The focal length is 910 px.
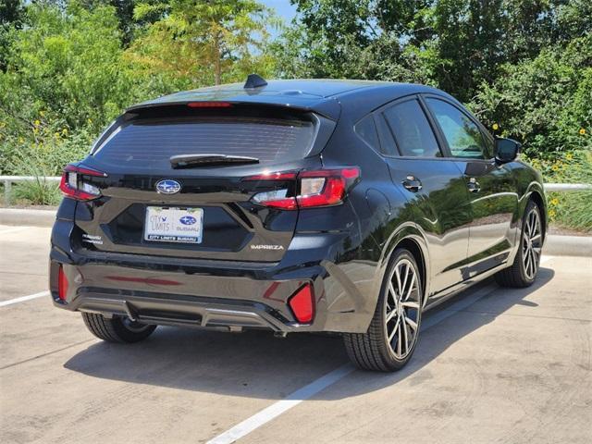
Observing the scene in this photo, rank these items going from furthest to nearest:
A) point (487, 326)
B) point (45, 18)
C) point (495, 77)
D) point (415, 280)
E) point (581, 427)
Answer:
point (45, 18) → point (495, 77) → point (487, 326) → point (415, 280) → point (581, 427)

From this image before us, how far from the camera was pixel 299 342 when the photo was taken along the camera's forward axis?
608 cm

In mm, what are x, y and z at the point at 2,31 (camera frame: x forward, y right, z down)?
(39438, -12754, -8255)

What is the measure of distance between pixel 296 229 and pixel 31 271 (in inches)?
205

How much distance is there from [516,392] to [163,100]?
8.65 feet

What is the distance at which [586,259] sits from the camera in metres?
9.50

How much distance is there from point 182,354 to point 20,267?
163 inches

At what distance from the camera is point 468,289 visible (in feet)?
26.2

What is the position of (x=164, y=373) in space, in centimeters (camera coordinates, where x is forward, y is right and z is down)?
(543, -79, 90)

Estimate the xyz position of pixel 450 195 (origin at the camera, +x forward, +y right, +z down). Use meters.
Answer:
(6.06, 1.03, -0.18)

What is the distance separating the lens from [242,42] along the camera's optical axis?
28.2 metres

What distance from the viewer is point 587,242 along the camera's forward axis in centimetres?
958

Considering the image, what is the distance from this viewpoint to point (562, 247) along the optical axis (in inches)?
382

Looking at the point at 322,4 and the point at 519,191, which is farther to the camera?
the point at 322,4

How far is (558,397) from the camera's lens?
4.90 metres

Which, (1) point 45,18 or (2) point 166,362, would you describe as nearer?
(2) point 166,362

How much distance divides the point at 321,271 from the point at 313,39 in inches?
993

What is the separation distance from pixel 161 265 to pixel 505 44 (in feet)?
77.2

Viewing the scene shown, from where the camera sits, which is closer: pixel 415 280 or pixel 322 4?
pixel 415 280

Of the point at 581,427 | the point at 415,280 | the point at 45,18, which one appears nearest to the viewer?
the point at 581,427

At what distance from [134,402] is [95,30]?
3124 cm

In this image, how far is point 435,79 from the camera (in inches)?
1081

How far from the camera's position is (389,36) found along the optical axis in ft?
92.7
